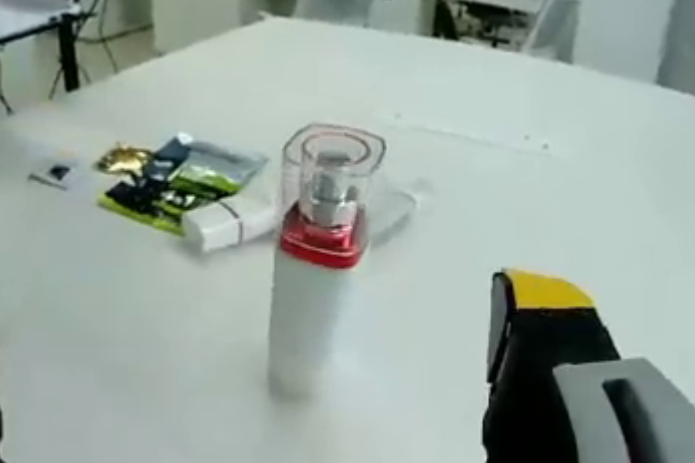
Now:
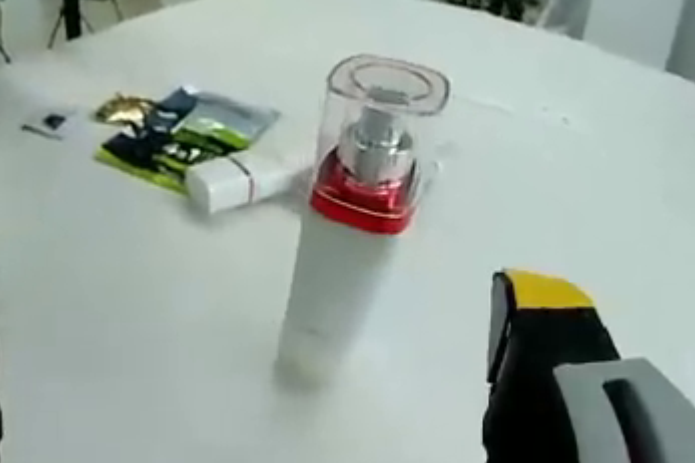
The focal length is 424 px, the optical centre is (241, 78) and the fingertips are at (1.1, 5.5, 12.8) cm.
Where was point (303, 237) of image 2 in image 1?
[276, 274]
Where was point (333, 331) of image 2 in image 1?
[309, 351]
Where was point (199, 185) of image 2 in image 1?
[194, 228]
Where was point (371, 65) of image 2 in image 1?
[321, 134]
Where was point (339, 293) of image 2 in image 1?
[310, 319]
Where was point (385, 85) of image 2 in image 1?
[331, 151]
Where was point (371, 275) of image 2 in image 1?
[334, 303]
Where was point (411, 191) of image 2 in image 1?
[361, 232]
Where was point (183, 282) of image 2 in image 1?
[182, 314]
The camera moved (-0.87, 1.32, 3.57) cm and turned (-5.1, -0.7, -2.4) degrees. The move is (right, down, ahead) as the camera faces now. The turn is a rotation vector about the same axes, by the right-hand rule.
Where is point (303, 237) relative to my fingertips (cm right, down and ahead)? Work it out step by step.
Same point in image 1: (276, 274)
Lens distortion: large, but it mostly cancels out here
With the camera's turn undone = (276, 274) rotated by (5.1, 0.7, 2.4) degrees = (273, 231)
Disparity in x = 273 − 303 = -30 px
Pixels from centre = 273 − 241 = 32 px
Depth = (focal length × move right − pixels from centre × move ahead) / disparity = (424 × (-0.87) − 32 × 3.57) / (-30) = (-368.88 − 114.24) / (-30) = -483.12 / (-30) = 16.1 cm
Right of the camera ≈ 2.5 cm
Down from the camera ≈ 6.4 cm
Offset = (right, down, depth) − fingertips = (2.5, 6.4, 16.1) − (1.1, 5.5, 12.8) = (1.4, 0.9, 3.3) cm
If I closed now, would that point be between the fingertips? no
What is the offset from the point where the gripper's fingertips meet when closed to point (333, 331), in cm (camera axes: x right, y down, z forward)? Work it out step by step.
Same point in image 1: (309, 351)
Lens distortion: too large to triangulate
Estimated depth ≈ 15.7 cm
Right of the camera ≈ 4.0 cm
Down from the camera ≈ 11.0 cm
Offset = (right, down, depth) − fingertips = (4.0, 11.0, 15.7) − (1.1, 5.5, 12.8) = (2.9, 5.5, 2.9) cm
If I closed now, would that point be between the fingertips? no
